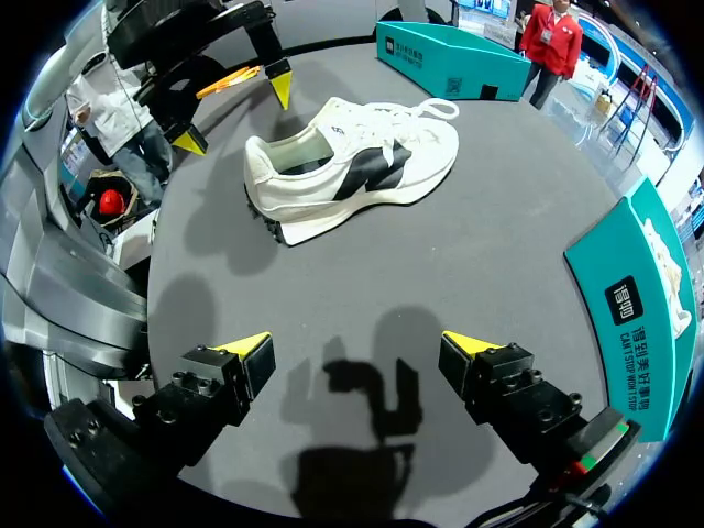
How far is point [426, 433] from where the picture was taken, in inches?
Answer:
about 6.8in
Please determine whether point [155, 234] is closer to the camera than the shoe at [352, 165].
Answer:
no
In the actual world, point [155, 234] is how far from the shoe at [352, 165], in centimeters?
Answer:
about 37.5cm
